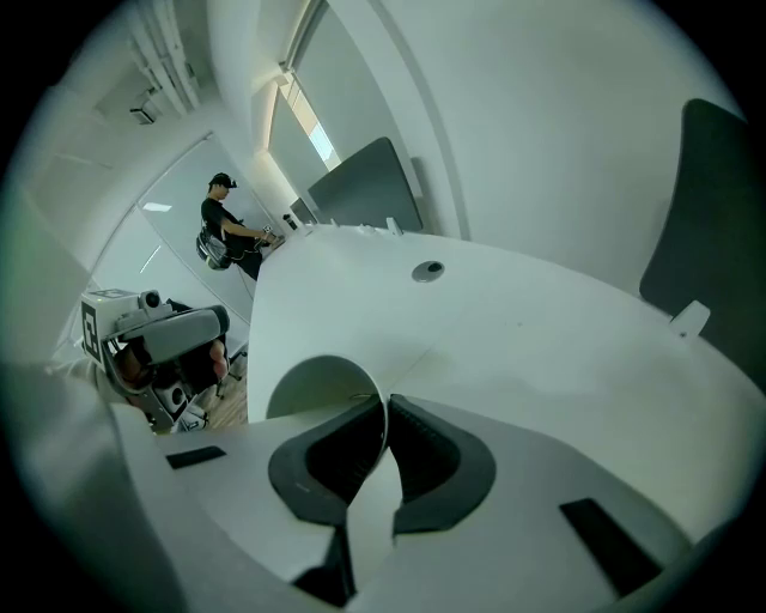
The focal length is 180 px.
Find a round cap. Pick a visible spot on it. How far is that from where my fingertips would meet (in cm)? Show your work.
Where the fingertips would meet: pixel (376, 393), depth ≈ 10.7 cm
Round cap: pixel (427, 272), depth ≈ 33.1 cm
Forward = object depth - fingertip depth = 33.1 - 10.7 = 22.4 cm
Right of the fingertips ≈ 8.3 cm
Down from the fingertips ≈ -12.0 cm
Distance = sqrt(forward^2 + right^2 + down^2) = sqrt(22.4^2 + 8.3^2 + (-12.0)^2) = 26.7 cm
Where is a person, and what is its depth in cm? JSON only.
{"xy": [229, 234], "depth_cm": 118.9}
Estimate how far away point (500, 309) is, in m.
0.218
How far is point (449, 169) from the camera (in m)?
0.313
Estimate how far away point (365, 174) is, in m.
0.392
